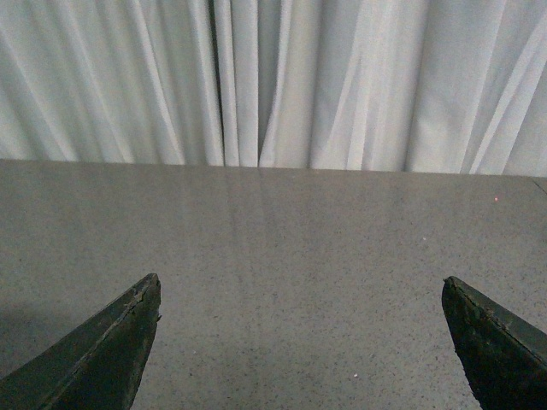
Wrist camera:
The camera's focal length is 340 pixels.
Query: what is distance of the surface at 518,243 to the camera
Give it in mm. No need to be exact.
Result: 463 millimeters
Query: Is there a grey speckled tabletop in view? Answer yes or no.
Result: Yes
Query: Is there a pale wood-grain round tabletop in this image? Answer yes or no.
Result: No
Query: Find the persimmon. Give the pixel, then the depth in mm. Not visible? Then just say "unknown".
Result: unknown
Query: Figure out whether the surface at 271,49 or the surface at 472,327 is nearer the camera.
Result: The surface at 472,327
